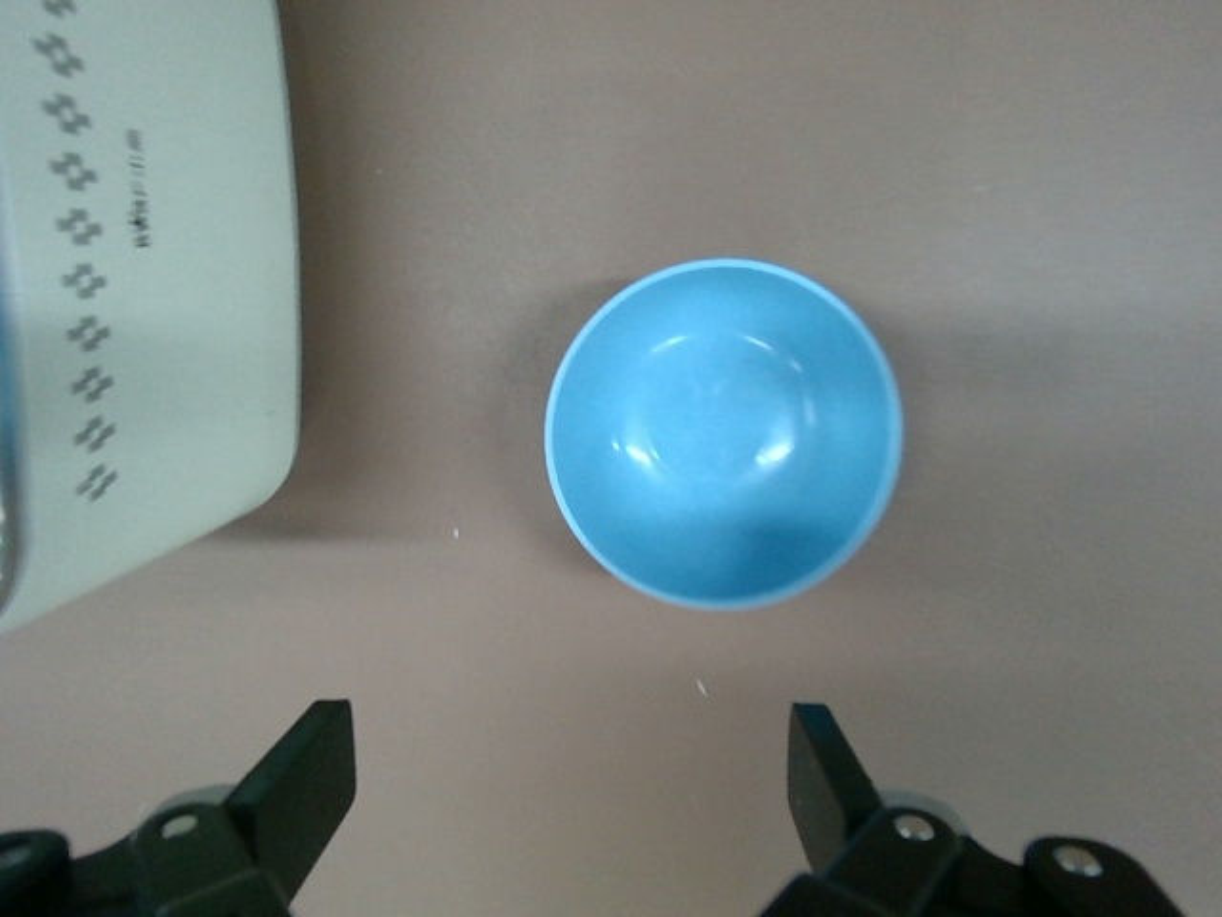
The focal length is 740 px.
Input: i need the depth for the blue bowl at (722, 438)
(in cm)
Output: 32.5 cm
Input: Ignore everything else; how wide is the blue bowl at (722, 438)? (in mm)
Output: 139 mm
